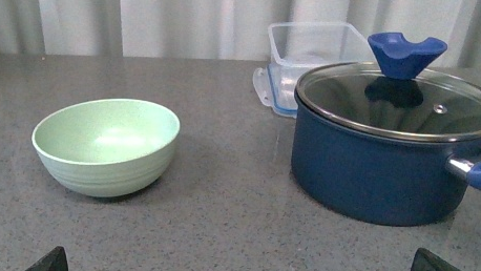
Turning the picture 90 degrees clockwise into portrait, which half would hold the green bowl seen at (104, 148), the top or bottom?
Top

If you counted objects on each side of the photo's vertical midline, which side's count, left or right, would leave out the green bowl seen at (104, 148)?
Right

